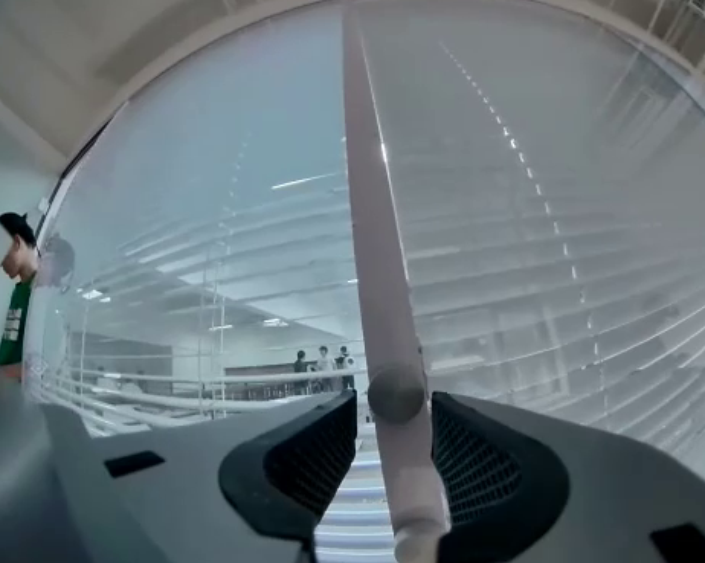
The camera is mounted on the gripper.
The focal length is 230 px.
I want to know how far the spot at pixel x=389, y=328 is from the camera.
126 mm
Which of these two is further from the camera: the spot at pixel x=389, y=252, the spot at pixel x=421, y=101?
The spot at pixel x=421, y=101
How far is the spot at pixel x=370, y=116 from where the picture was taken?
185 mm
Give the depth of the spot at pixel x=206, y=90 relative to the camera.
356 mm
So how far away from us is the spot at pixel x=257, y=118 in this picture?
268 mm
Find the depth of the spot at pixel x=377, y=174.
160 mm
